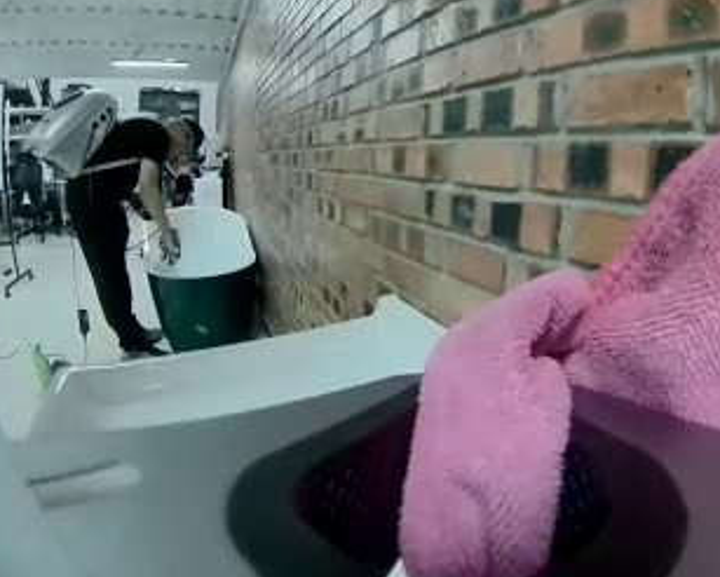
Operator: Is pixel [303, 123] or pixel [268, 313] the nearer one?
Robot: pixel [303, 123]
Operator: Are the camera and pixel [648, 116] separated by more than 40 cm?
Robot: no
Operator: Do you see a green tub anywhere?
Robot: yes
